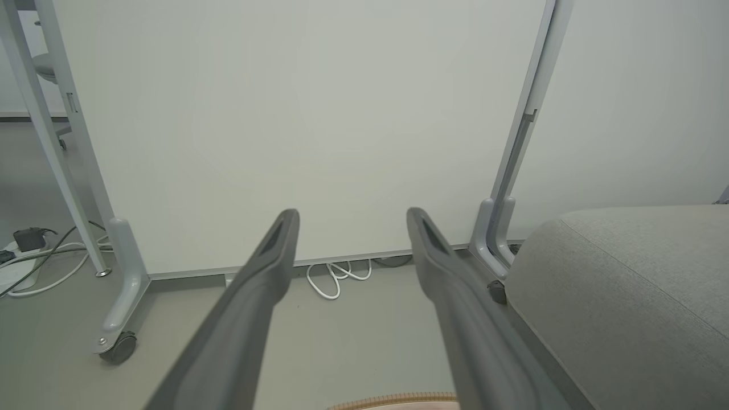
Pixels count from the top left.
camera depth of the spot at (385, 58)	59.5 cm
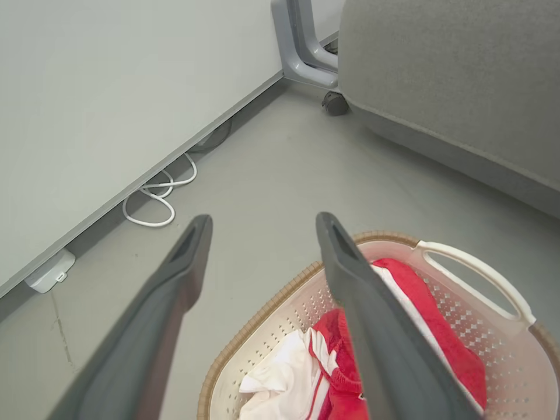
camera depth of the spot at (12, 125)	39.2 cm
